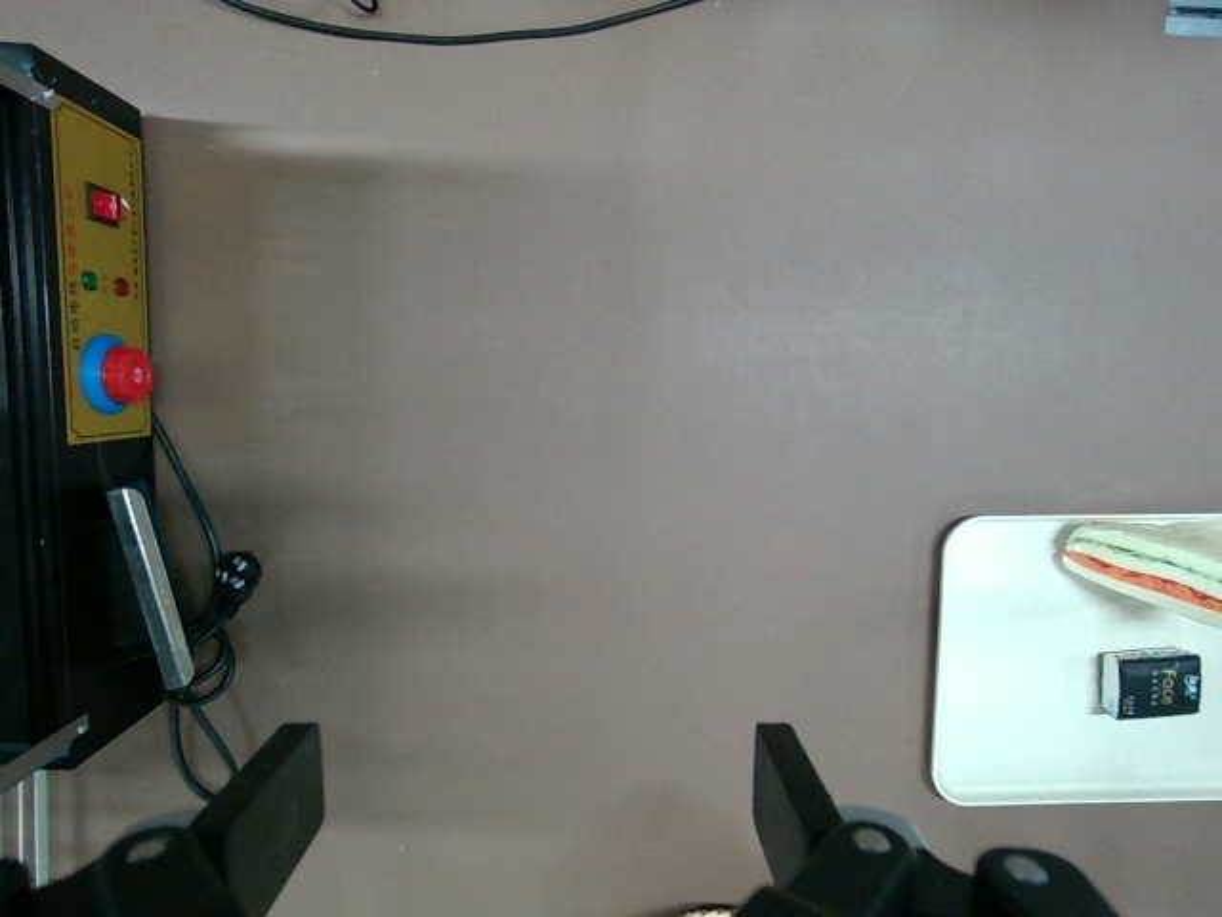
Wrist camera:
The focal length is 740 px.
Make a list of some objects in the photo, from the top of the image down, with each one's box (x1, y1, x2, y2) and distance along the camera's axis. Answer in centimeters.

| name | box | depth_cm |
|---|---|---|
| black control box | [0, 44, 162, 768] | 45.3 |
| white tray | [932, 516, 1222, 806] | 61.8 |
| sandwich | [1062, 520, 1222, 629] | 51.9 |

